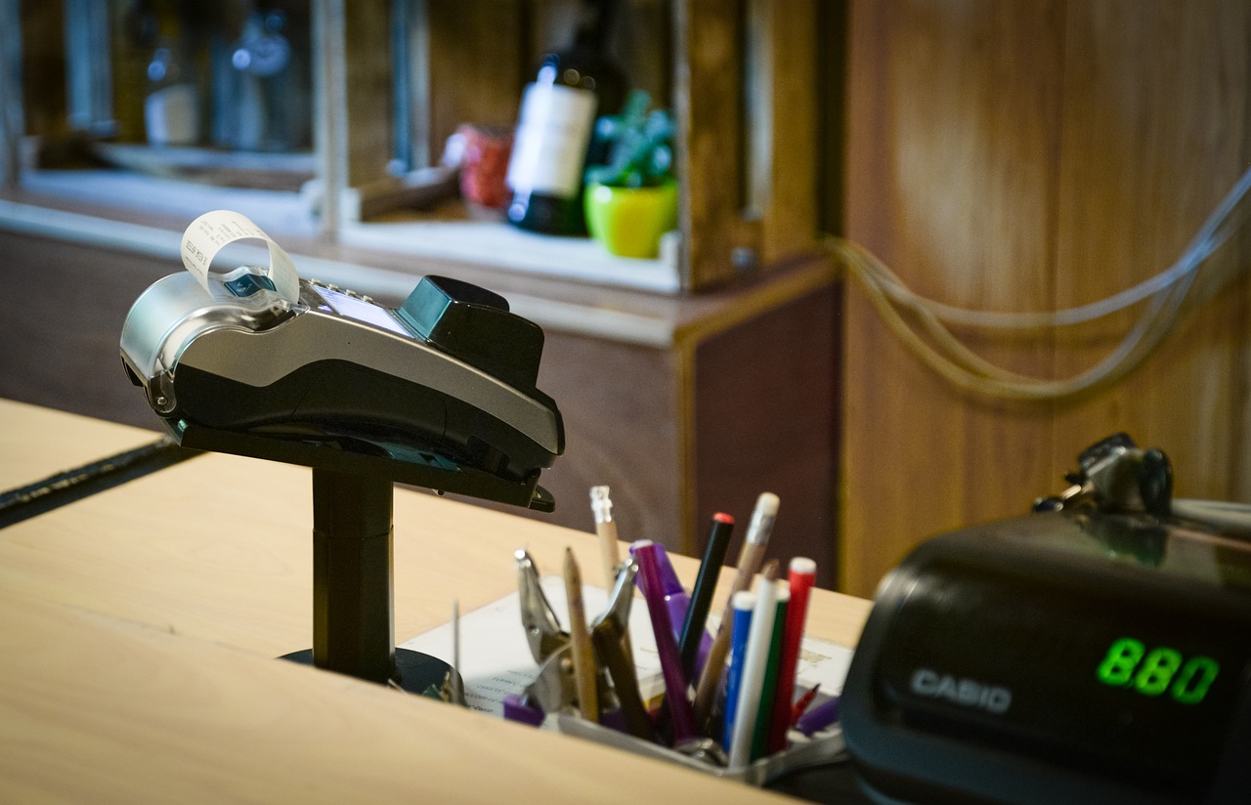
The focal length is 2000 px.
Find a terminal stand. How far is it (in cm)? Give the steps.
Position in the image: (363, 541)
Opposite edges: (318, 441), (423, 692)
Size in the image = √((423 - 318)² + (692 - 441)²) = 272 px
Physical size ≈ 11.8 cm
Depth = focal length · physical size / size in the image = 2000 · 11.8 / 272 = 86.8 cm
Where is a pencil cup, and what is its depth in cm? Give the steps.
Position in the image: (749, 773)
Opposite edges: (555, 725), (843, 760)
Size in the image = √((843 - 555)² + (760 - 725)²) = 290 px
Physical size ≈ 11.9 cm
Depth = focal length · physical size / size in the image = 2000 · 11.9 / 290 = 82.1 cm
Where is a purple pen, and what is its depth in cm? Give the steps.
Position in the image: (666, 640)
Opposite edges: (643, 540), (686, 741)
Size in the image = √((686 - 643)² + (741 - 540)²) = 206 px
Physical size ≈ 8.7 cm
Depth = focal length · physical size / size in the image = 2000 · 8.7 / 206 = 84.5 cm
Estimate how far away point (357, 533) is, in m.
0.864
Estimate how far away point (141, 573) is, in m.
1.064
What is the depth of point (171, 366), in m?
0.799
